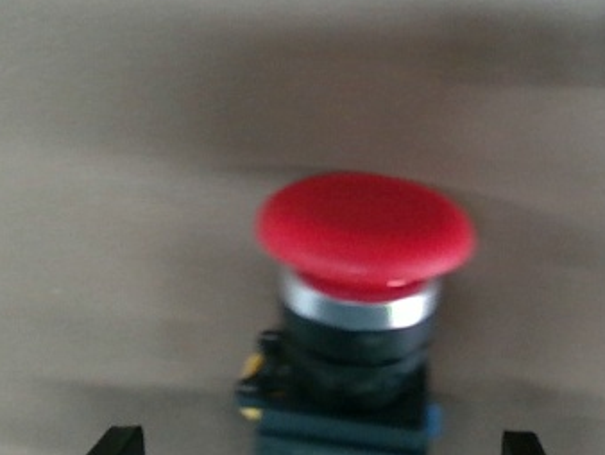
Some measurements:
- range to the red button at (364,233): 11.9 cm
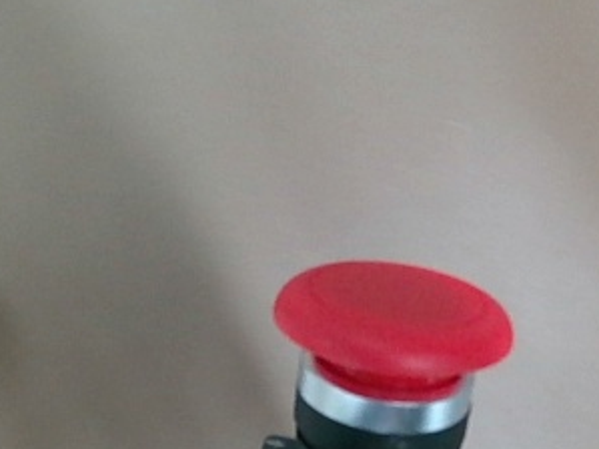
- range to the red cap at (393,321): 12.0 cm
